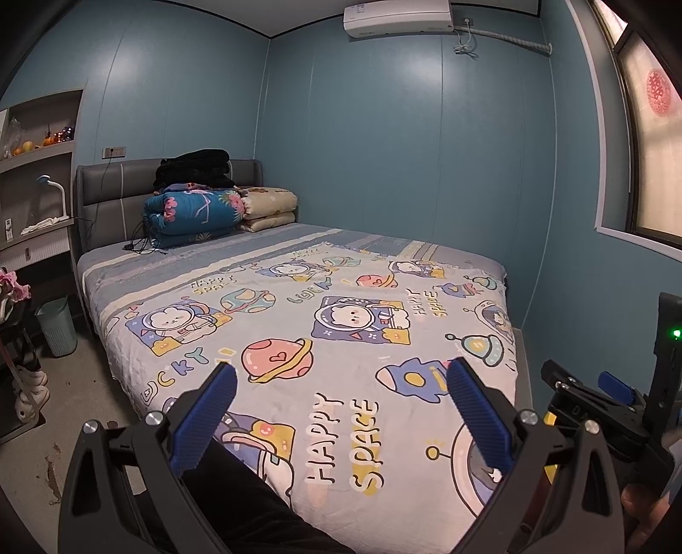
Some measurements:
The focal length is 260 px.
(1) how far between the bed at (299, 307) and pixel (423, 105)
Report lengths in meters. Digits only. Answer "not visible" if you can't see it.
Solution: 1.74
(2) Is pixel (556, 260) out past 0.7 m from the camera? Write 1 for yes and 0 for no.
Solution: 1
